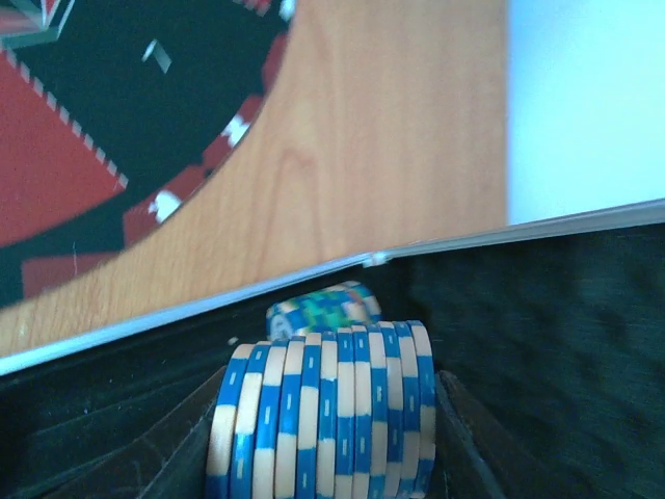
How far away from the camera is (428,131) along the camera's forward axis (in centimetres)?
31.2

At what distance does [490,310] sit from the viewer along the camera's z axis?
17.1cm

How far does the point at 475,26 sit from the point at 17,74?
0.341m

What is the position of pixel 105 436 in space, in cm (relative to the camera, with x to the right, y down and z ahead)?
(-9.8, 8.1, 17.4)

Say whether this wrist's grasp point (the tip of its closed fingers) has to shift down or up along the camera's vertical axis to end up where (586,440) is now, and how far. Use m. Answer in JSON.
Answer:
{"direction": "down", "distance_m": 0.036}

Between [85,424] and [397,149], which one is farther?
[397,149]

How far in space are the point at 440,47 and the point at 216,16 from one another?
185 millimetres

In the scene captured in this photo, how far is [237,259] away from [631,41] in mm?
322

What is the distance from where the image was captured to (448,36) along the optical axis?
0.336m

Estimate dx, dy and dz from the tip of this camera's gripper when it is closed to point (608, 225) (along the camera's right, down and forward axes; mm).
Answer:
(78, -39, 20)

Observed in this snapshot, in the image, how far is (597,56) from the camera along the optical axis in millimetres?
316

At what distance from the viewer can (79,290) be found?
186mm

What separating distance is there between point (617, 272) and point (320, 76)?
8.29 inches

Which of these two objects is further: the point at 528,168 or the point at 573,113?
the point at 528,168

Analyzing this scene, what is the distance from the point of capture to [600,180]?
0.299m

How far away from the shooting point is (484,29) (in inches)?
14.27

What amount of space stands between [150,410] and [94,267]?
71 millimetres

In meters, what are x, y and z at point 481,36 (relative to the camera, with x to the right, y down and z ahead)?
(0.133, -0.187, 0.358)

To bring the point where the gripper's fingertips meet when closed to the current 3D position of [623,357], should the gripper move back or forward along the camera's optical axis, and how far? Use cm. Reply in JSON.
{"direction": "forward", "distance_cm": 2.9}

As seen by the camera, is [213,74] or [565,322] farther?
[213,74]

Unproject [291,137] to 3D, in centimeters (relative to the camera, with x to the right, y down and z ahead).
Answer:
(-2.5, -6.8, 25.1)

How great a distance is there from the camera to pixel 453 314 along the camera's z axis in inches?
7.64

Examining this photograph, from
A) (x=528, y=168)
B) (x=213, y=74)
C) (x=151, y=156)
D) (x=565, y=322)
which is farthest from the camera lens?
(x=528, y=168)

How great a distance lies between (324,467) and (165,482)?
28mm

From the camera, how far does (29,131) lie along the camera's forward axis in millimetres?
180

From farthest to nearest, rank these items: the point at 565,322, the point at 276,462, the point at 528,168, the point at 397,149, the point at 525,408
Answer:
1. the point at 528,168
2. the point at 397,149
3. the point at 525,408
4. the point at 565,322
5. the point at 276,462

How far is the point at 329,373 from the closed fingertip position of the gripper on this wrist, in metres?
0.019
